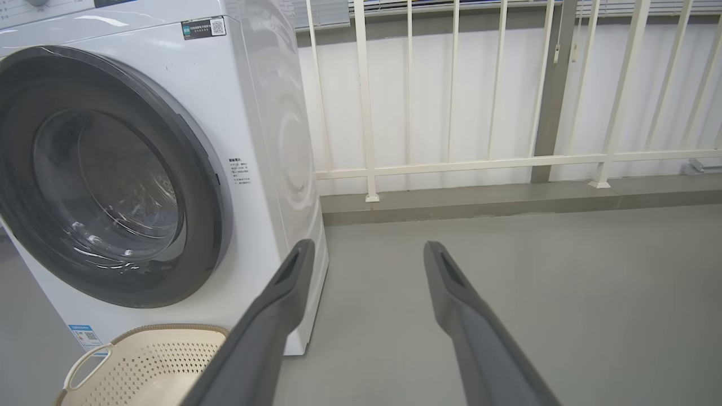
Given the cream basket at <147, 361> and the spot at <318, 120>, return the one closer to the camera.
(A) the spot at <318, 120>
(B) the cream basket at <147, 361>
(B) the cream basket at <147, 361>
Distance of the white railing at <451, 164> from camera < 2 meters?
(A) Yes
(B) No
(A) Yes
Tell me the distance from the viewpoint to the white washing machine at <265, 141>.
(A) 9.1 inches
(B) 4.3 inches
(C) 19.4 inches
(C) 19.4 inches
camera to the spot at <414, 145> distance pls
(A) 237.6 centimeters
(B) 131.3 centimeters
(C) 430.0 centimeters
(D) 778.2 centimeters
(B) 131.3 centimeters
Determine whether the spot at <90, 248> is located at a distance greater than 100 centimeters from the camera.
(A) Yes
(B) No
(B) No
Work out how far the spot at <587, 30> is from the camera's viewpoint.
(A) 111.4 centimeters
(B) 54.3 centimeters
(A) 111.4 centimeters
